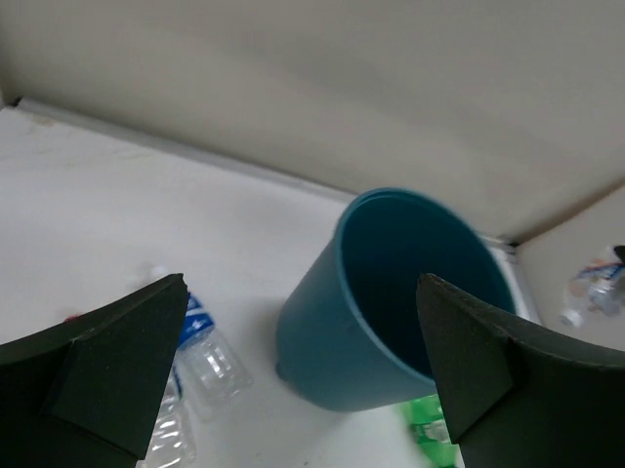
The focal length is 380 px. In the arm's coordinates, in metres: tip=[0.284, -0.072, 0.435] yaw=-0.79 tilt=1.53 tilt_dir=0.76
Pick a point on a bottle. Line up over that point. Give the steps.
Bottle: at (172, 446)
Going straight down, the gripper lands at: (169, 439)
Gap right in the image ~ 0.005 m
Gap up in the image ~ -0.005 m
Image right, in the arm's axes = (cos(yaw), sin(yaw)) = (cos(-0.79), sin(-0.79)) = (0.704, -0.710)
Image up, in the arm's axes = (-sin(yaw), cos(yaw)) = (0.710, 0.704)
Move = gap right * image right + gap up * image up = 0.005 * (0.704, -0.710) + (-0.005) * (0.710, 0.704) = (0.000, -0.007) m
Target = tip + move = (0.284, -0.072) + (0.000, -0.007) = (0.284, -0.079) m
Length of the move = sqrt(0.000**2 + (-0.007)**2) = 0.007 m
Lined up to begin with (within 0.02 m)? 0.007 < 0.02, so yes
